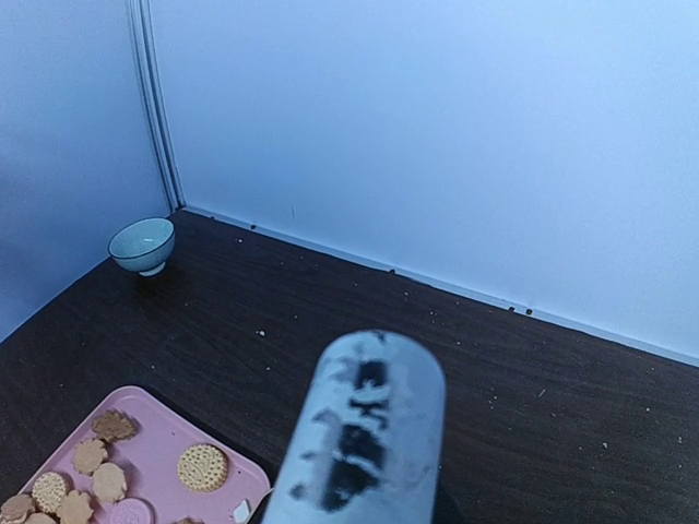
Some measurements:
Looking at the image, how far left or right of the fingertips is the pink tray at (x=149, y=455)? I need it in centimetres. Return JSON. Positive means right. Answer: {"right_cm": -20.4}
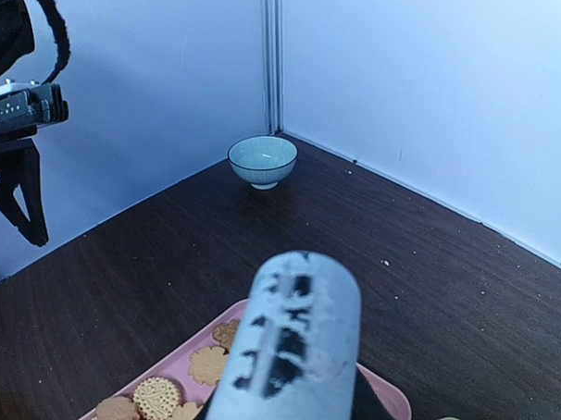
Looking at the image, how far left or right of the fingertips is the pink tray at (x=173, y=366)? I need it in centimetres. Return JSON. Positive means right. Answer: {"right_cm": -3.7}
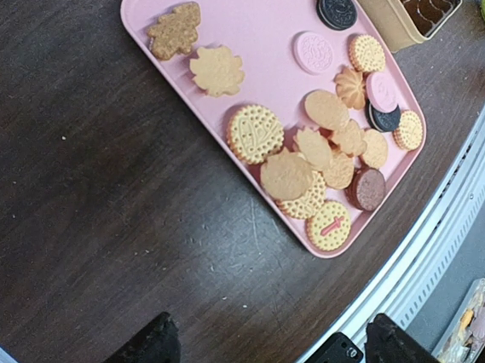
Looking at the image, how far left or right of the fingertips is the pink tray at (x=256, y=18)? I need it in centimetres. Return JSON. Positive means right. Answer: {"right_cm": -1.6}
